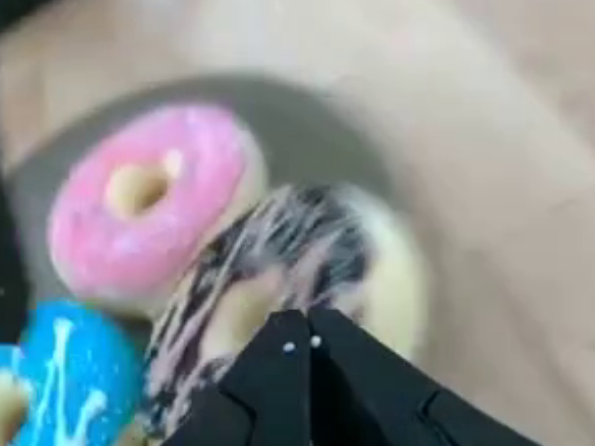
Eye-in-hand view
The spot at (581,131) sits 0.213m from the camera.
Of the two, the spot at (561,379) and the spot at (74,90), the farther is the spot at (74,90).
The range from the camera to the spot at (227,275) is 0.175m.
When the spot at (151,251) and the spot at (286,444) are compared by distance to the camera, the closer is the spot at (286,444).
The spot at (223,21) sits 0.330m from the camera.
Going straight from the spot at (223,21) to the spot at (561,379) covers 0.236m.
